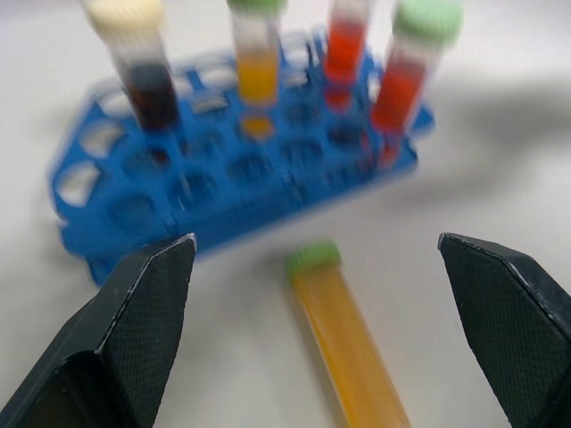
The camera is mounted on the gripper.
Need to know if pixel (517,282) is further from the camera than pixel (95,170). No
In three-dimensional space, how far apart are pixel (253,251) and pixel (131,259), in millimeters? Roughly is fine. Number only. 155
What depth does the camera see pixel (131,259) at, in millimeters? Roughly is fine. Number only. 75
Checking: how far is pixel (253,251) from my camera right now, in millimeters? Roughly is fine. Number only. 229
